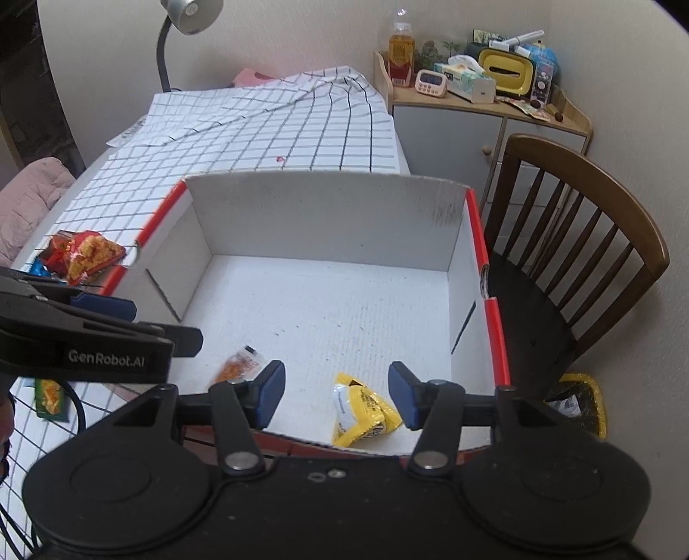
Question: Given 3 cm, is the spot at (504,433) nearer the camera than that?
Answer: No

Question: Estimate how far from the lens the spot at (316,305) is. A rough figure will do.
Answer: Around 32 cm

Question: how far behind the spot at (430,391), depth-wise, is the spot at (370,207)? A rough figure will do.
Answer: Around 20 cm

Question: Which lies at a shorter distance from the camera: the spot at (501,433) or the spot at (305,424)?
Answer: The spot at (501,433)

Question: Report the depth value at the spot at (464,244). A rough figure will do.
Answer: Around 26 cm

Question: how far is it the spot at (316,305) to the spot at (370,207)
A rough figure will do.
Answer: Around 11 cm

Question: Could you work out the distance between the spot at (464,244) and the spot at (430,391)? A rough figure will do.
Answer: Around 19 cm

